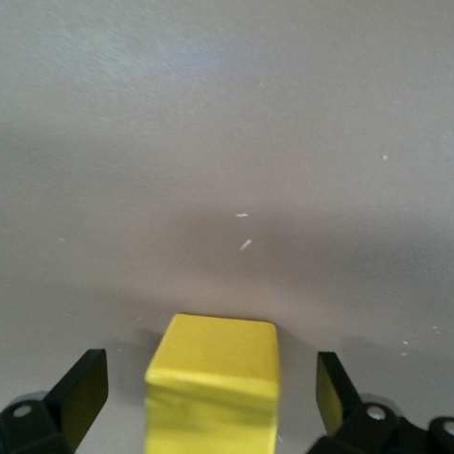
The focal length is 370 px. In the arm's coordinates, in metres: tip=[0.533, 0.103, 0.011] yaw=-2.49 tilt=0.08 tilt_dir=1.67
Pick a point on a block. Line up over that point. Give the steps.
Block: pixel (212, 378)
Spot straight below the gripper: (215, 361)
Error right in the picture ≈ 0.001 m
Error up in the picture ≈ 0.010 m, after correcting for the viewing angle (in raw pixels, the point is below the landing spot)
Picture right, in the arm's axes = (cos(yaw), sin(yaw)) = (cos(-2.49), sin(-2.49)) = (-0.795, -0.606)
Picture up, in the arm's axes = (-sin(yaw), cos(yaw)) = (0.606, -0.795)
Move = error right × picture right + error up × picture up = 0.001 × (-0.795, -0.606) + 0.010 × (0.606, -0.795) = (0.005, -0.009) m
Goal = tip + move = (0.533, 0.103) + (0.005, -0.009) = (0.538, 0.094) m
Distance to move = √(0.005² + (-0.009)²) = 0.010 m
Lined up before moving (within 0.02 m)? 0.010 < 0.02, so yes
